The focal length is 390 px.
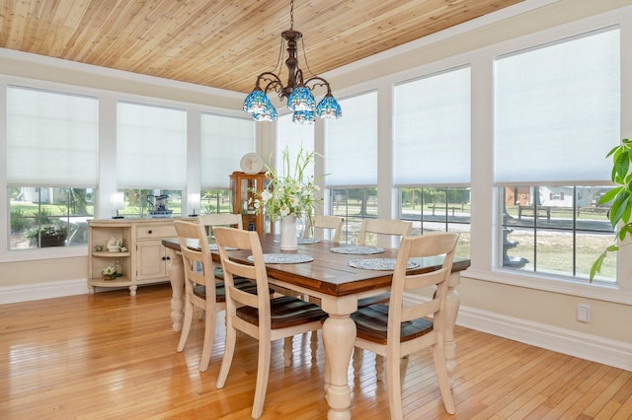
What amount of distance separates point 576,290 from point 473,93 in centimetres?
190

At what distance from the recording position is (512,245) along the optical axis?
351 centimetres

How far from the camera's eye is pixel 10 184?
4422mm

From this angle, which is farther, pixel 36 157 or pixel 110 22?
pixel 36 157

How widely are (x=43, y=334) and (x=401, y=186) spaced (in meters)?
3.67

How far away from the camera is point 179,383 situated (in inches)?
97.7

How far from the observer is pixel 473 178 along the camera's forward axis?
365 cm

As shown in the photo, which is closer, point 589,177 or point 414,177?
point 589,177

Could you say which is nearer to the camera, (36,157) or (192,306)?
(192,306)

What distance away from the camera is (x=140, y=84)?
5.26m

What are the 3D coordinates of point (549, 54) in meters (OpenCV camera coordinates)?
(1.91, -1.27, 3.19)

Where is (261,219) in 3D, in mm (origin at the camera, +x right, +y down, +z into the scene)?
(-823, 141, 5867)

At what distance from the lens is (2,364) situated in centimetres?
274

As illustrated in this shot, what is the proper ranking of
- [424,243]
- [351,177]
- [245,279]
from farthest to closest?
[351,177] > [245,279] > [424,243]

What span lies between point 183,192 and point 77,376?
3.39 metres

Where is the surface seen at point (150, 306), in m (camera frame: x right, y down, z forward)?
(-1.81, 1.05, 4.27)

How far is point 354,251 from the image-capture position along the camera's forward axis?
2756mm

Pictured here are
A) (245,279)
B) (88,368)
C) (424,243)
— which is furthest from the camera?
(245,279)

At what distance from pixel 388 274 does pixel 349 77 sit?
3.55m

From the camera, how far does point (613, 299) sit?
2.81 meters

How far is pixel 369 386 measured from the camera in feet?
8.05

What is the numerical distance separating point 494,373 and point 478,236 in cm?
133

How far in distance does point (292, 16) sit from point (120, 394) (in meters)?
3.18
